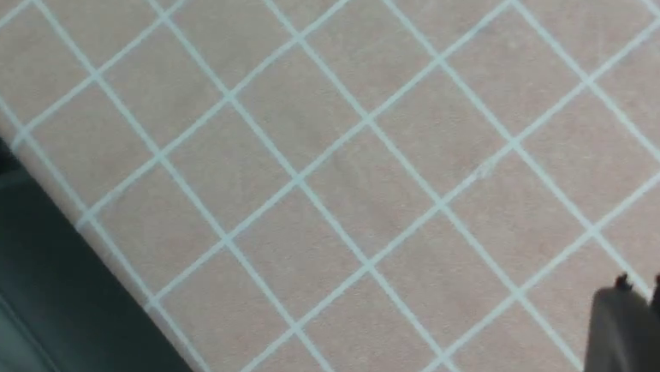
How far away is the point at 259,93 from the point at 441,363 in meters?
0.137

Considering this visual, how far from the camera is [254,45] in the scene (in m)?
0.340

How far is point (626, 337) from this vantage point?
0.095 metres

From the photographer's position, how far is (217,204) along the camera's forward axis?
0.336 metres

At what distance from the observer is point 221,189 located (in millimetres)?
336

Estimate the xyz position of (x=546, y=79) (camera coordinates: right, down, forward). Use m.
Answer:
(0.091, -0.045, 0.324)

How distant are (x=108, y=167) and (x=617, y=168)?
0.217 metres

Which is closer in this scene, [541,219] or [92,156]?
[541,219]

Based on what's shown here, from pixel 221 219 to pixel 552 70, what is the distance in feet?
0.505

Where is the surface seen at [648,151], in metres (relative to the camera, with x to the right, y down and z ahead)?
(0.130, -0.014, 0.317)

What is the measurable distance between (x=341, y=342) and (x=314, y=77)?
113 mm

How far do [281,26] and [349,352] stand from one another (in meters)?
0.143

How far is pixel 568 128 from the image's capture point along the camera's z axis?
32.2cm

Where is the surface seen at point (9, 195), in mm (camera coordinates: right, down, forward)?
(-289, 8, 706)

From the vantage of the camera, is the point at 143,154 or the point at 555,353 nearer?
the point at 555,353

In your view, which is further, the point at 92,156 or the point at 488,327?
the point at 92,156

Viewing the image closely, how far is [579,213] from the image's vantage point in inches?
12.54

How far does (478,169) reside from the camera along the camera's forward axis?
1.065ft

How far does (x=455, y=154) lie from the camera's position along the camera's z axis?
326mm

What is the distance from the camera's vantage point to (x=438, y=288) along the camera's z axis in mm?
322
